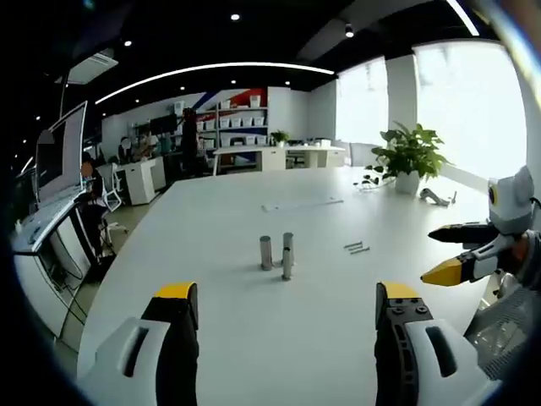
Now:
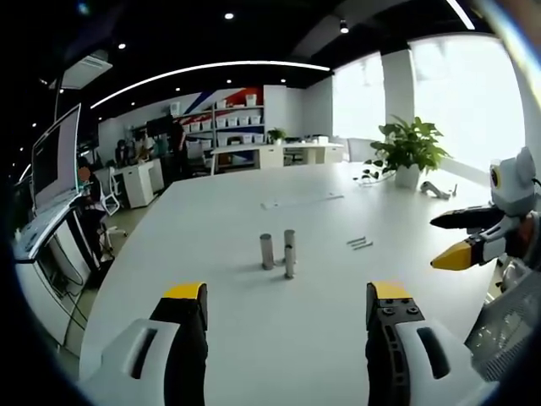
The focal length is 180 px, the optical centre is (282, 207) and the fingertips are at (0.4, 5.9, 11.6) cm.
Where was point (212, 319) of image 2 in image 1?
[210, 317]
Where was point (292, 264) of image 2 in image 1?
[290, 265]
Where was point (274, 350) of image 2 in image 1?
[270, 348]
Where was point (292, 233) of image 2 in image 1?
[290, 236]
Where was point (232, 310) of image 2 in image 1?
[230, 309]
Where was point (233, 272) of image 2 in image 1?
[232, 272]
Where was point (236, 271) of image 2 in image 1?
[235, 271]
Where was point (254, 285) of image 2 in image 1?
[253, 285]
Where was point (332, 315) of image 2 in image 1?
[328, 316]
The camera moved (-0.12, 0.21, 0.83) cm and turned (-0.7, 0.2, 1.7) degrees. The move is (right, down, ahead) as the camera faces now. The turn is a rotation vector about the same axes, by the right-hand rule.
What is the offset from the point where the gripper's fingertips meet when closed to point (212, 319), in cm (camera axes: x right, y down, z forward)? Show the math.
Same point in image 1: (210, 317)
Lens distortion: too large to triangulate
Estimated depth ≈ 20.3 cm
Right of the camera ≈ -9.9 cm
Down from the camera ≈ 15.8 cm
Offset = (right, down, depth) - fingertips = (-9.9, 15.8, 20.3) - (0.4, 5.9, 11.6) = (-10.3, 9.9, 8.7) cm
Would the fingertips close on that exact spot? no
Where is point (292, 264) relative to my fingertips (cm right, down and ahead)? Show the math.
Same point in image 1: (290, 265)
Lens distortion: small
Without the rotation = (290, 265) rotated by (0.7, -0.2, -1.7) degrees = (291, 262)
Disparity in y = 262 - 264 = -2 px, too small to triangulate
Estimated depth ≈ 28.5 cm
Right of the camera ≈ 1.7 cm
Down from the camera ≈ 9.4 cm
Offset = (right, down, depth) - fingertips = (1.7, 9.4, 28.5) - (0.4, 5.9, 11.6) = (1.3, 3.5, 16.9) cm
Would the fingertips close on that exact spot? no
